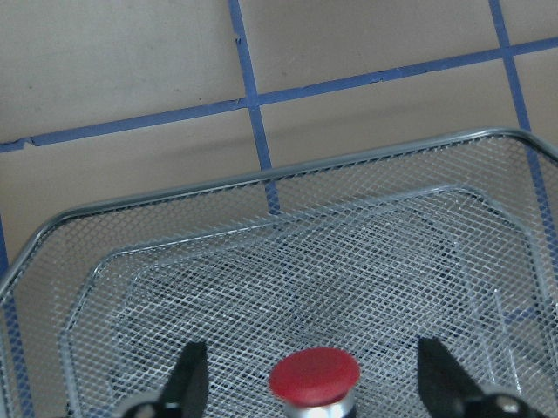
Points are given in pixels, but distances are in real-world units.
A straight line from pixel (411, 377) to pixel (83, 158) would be 329 mm long.
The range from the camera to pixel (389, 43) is 370 mm.
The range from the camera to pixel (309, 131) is 363 mm.
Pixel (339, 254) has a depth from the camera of 345 mm.
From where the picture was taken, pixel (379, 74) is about 368 mm away.
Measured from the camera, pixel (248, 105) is 363 mm away.
